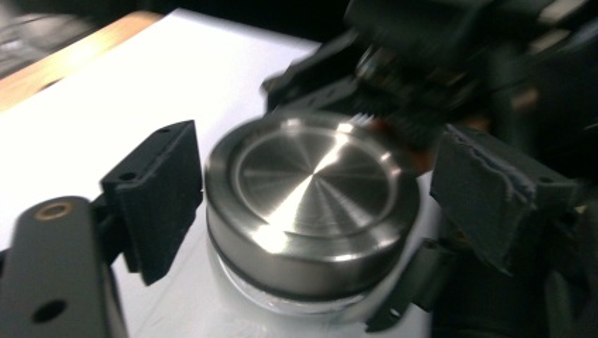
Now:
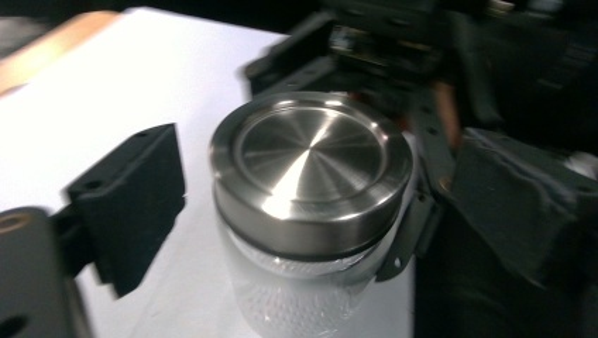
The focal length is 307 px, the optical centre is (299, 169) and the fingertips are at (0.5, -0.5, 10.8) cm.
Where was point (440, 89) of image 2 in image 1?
[472, 121]
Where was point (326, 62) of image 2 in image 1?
[349, 84]
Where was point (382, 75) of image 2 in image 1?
[408, 102]
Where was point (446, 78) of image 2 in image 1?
[480, 111]
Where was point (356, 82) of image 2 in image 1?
[378, 107]
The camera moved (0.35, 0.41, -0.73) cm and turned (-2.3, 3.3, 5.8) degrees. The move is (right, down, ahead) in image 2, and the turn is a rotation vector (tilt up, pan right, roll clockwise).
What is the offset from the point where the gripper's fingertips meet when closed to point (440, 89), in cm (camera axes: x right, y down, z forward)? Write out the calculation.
Match in image 1: (472, 121)
Lens distortion: small
Without the rotation = (472, 121) rotated by (2.3, -3.3, -5.8) degrees = (445, 94)
Parallax in x = 445 - 440 = 5 px, too small to triangulate
Estimated depth ~ 14.9 cm
Right of the camera = (x - centre x) * depth / focal length = (440 - 299) * 14.9 / 307 = 6.8 cm
Down from the camera = (y - centre y) * depth / focal length = (89 - 169) * 14.9 / 307 = -3.9 cm
Offset = (right, down, depth) - fingertips = (6.8, -3.9, 14.9) - (0.5, -0.5, 10.8) = (6.3, -3.4, 4.1) cm
Would closing now pinch that exact spot? no
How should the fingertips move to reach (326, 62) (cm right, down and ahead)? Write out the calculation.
Match in image 1: (349, 84)
Lens distortion: small
Without the rotation = (349, 84) rotated by (2.3, -3.3, -5.8) degrees = (322, 67)
Parallax in y = 67 - 62 = 5 px, too small to triangulate
Estimated depth ~ 15.2 cm
Right of the camera = (x - centre x) * depth / focal length = (326 - 299) * 15.2 / 307 = 1.3 cm
Down from the camera = (y - centre y) * depth / focal length = (62 - 169) * 15.2 / 307 = -5.3 cm
Offset = (right, down, depth) - fingertips = (1.3, -5.3, 15.2) - (0.5, -0.5, 10.8) = (0.8, -4.8, 4.4) cm
Would closing now pinch that exact spot? no
